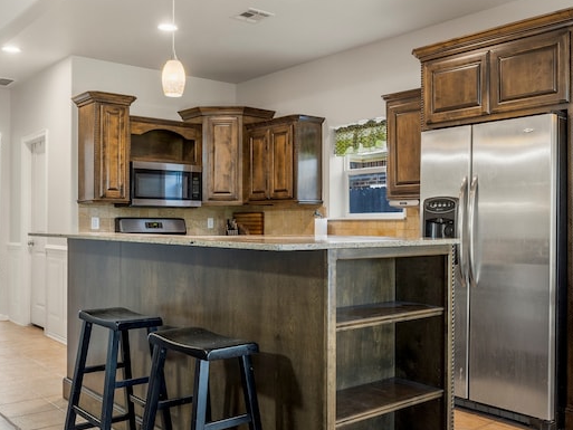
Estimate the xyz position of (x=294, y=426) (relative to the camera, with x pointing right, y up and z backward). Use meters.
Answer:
(0.03, -0.80, -2.24)

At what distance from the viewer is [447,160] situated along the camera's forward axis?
12.6 feet

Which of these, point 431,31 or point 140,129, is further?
point 140,129

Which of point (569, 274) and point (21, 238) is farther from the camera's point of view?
point (21, 238)

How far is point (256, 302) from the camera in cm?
242

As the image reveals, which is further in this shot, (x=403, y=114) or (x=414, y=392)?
(x=403, y=114)

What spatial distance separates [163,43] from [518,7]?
2.91m

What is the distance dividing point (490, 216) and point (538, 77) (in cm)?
84

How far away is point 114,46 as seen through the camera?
5.33 meters

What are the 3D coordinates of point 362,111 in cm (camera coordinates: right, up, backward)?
(68, 94, -536)

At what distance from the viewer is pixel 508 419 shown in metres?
3.51

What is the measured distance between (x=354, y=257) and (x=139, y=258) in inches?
56.4

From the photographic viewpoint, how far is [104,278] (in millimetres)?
3469

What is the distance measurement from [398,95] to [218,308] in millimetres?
2711

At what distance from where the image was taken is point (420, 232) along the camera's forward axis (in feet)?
13.6

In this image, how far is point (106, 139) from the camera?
17.7ft

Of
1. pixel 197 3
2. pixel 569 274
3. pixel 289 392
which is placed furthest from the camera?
pixel 197 3

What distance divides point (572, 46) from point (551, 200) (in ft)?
2.83

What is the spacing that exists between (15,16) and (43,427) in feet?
7.94

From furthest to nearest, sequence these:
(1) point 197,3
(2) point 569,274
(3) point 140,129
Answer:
(3) point 140,129 > (1) point 197,3 > (2) point 569,274

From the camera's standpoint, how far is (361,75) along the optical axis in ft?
17.6

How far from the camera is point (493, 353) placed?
3556 mm

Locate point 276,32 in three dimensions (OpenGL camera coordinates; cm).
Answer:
(-8, 151, -494)
